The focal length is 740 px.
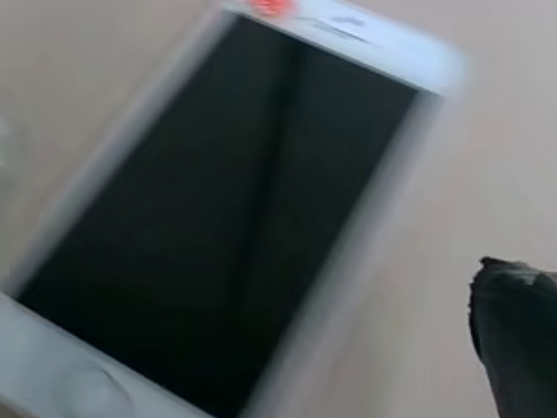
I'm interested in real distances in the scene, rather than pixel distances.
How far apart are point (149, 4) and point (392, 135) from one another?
0.062 metres

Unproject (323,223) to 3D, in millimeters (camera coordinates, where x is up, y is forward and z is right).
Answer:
(-3, 138, 8)

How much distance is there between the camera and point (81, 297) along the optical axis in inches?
4.82

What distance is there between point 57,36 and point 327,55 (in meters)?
0.058

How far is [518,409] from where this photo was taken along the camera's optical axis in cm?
9.2

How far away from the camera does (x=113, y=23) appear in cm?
16.1

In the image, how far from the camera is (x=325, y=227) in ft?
0.450

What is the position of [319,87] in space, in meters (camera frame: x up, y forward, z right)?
(0.025, 0.157, 0.008)

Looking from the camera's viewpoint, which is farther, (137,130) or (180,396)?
(137,130)

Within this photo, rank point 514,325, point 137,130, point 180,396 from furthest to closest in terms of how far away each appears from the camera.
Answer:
point 137,130, point 180,396, point 514,325

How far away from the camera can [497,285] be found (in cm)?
9.8

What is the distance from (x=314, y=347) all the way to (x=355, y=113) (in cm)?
5.3

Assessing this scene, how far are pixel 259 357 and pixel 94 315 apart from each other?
0.092 feet

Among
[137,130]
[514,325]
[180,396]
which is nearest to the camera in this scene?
[514,325]

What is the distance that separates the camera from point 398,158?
0.150 meters

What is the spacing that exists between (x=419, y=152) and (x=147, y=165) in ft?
0.175

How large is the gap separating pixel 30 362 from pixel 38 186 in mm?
36

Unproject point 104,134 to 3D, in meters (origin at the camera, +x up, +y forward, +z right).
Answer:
(0.015, 0.144, -0.034)

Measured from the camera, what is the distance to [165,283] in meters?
0.126

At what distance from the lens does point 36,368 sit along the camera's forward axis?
115 millimetres

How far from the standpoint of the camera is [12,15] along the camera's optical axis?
15.9 cm

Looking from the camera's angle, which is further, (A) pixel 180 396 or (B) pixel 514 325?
(A) pixel 180 396
